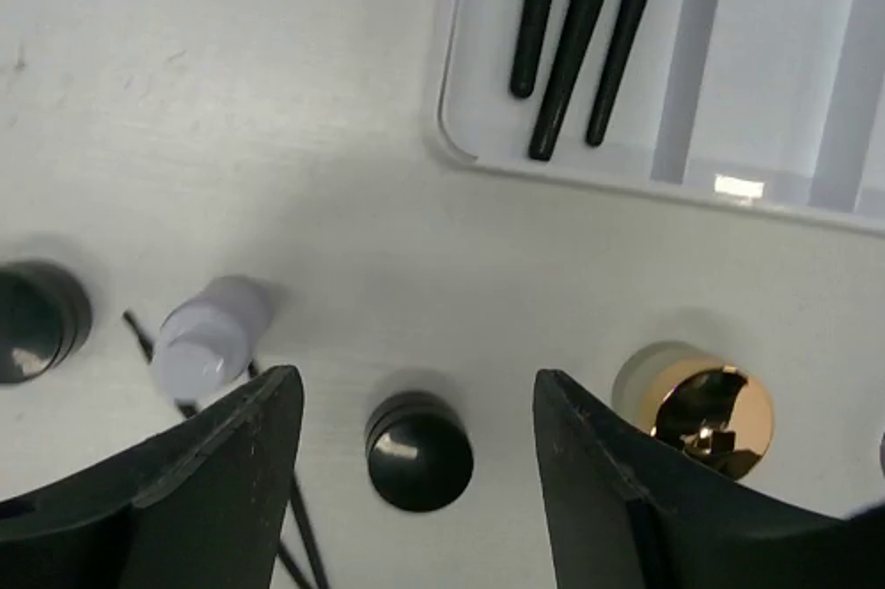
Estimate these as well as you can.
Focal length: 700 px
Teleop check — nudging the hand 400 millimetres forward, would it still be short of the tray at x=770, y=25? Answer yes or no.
no
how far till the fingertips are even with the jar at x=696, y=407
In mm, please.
66 millimetres
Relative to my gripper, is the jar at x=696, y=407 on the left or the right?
right
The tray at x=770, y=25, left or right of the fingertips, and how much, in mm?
right: 148 millimetres
